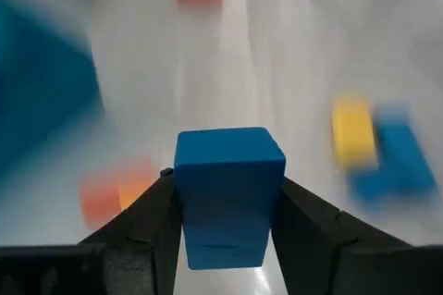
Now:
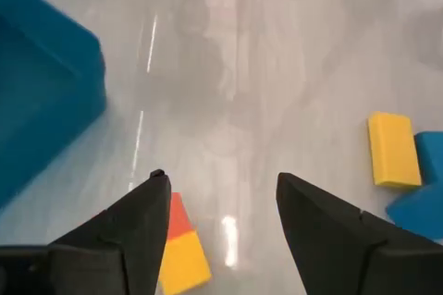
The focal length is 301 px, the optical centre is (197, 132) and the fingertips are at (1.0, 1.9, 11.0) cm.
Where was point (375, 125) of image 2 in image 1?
[335, 114]
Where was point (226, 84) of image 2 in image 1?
[206, 86]
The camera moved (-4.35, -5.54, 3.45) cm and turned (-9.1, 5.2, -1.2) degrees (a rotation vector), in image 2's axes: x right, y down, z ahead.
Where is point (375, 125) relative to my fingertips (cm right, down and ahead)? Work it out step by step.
Match in image 1: (335, 114)
Lens distortion: small
With the camera's turn undone = (335, 114) rotated by (9.1, -5.2, 1.2) degrees = (306, 69)
Parallax in x = 306 - 375 = -69 px
Pixels from centre = 306 - 197 = 109 px
Depth = (focal length * move right - pixels from centre * move ahead) / parallax = (301 * (-4.35) - 109 * 3.45) / (-69) = (-1309.35 - 376.05) / (-69) = -1685.4 / (-69) = 24.4 cm
Right of the camera = (x - centre x) * depth / focal length = (375 - 197) * 24.4 / 301 = 14.4 cm
Down from the camera = (y - centre y) * depth / focal length = (125 - 132) * 24.4 / 301 = -0.6 cm
From the fingertips = (right, down, depth) - fingertips = (14.4, -0.6, 24.4) - (1.0, 1.9, 11.0) = (13.4, -2.5, 13.4) cm
Would closing now pinch that exact spot? no
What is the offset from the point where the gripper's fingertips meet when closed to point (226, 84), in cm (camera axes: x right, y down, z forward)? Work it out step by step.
Match in image 1: (206, 86)
Lens distortion: small
With the camera's turn undone = (206, 86) rotated by (9.1, -5.2, 1.2) degrees = (180, 35)
Parallax in y = 35 - 84 = -49 px
Pixels from centre = 35 - 132 = -97 px
Depth = (focal length * move down - pixels from centre * move ahead) / parallax = (301 * (-5.54) - (-97) * 3.45) / (-49) = (-1667.54 - (-334.65)) / (-49) = -1332.89 / (-49) = 27.2 cm
Right of the camera = (x - centre x) * depth / focal length = (226 - 197) * 27.2 / 301 = 2.6 cm
Down from the camera = (y - centre y) * depth / focal length = (84 - 132) * 27.2 / 301 = -4.3 cm
From the fingertips = (right, down, depth) - fingertips = (2.6, -4.3, 27.2) - (1.0, 1.9, 11.0) = (1.6, -6.2, 16.2) cm
Would closing now pinch that exact spot? no
